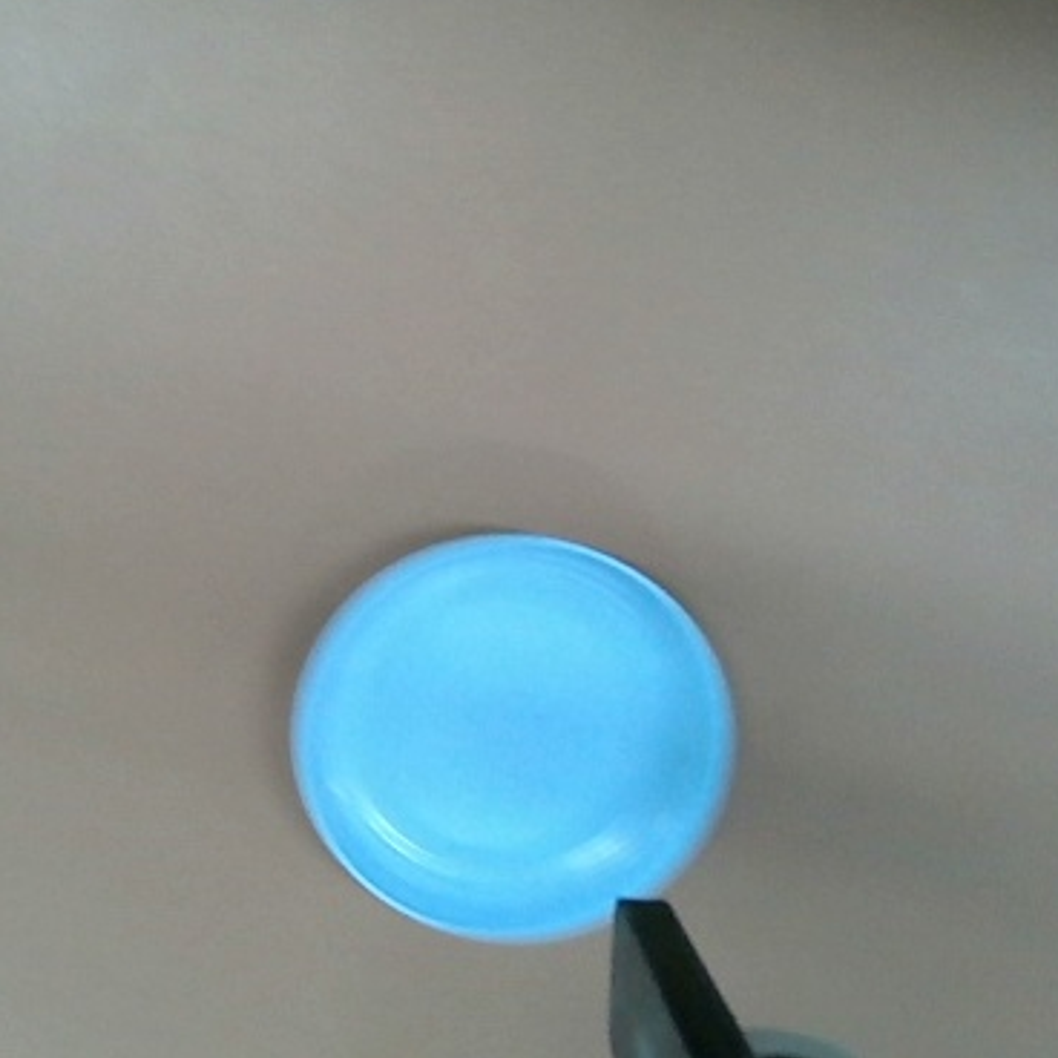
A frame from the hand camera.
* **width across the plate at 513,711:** 203 mm
